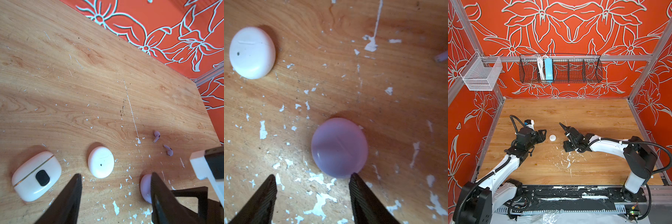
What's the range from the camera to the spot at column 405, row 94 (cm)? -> 12.7 centimeters.
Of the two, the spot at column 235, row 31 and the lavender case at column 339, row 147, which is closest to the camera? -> The lavender case at column 339, row 147.
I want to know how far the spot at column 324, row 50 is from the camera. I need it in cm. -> 12.8 centimeters.
